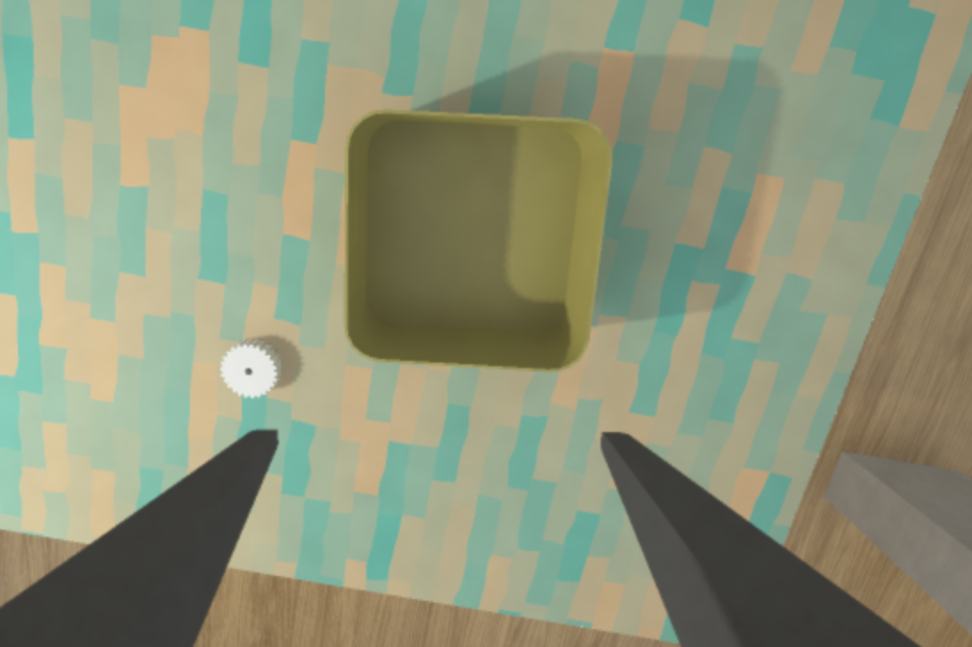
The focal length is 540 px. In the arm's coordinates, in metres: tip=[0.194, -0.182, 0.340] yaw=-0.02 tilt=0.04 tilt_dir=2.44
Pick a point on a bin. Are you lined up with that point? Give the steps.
Bin: pixel (473, 239)
Spot straight below the gripper: (453, 233)
Error right in the picture ≈ 0.018 m
Error up in the picture ≈ -0.005 m
Picture right, in the arm's axes = (cos(yaw), sin(yaw)) = (cos(-0.02), sin(-0.02)) = (1.000, -0.020)
Picture up, in the arm's axes = (-sin(yaw), cos(yaw)) = (0.020, 1.000)
Move = error right * picture right + error up * picture up = 0.018 * (1.000, -0.020) + (-0.005) * (0.020, 1.000) = (0.018, -0.005) m
Target = tip + move = (0.194, -0.182) + (0.018, -0.005) = (0.212, -0.187) m
Length of the move = sqrt(0.018^2 + (-0.005)^2) = 0.019 m
Lined up (within 0.02 m)? 0.019 < 0.02, so yes
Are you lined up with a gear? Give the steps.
Gear: pixel (251, 368)
Spot straight below the gripper: (453, 233)
Error right in the picture ≈ -0.185 m
Error up in the picture ≈ -0.126 m
Picture right, in the arm's axes = (cos(yaw), sin(yaw)) = (cos(-0.02), sin(-0.02)) = (1.000, -0.020)
Picture up, in the arm's axes = (-sin(yaw), cos(yaw)) = (0.020, 1.000)
Move = error right * picture right + error up * picture up = -0.185 * (1.000, -0.020) + (-0.126) * (0.020, 1.000) = (-0.188, -0.122) m
Target = tip + move = (0.194, -0.182) + (-0.188, -0.122) = (0.006, -0.304) m
Length of the move = sqrt((-0.188)^2 + (-0.122)^2) = 0.224 m
Lined up (within 0.02 m)? 0.224 >= 0.02, so no
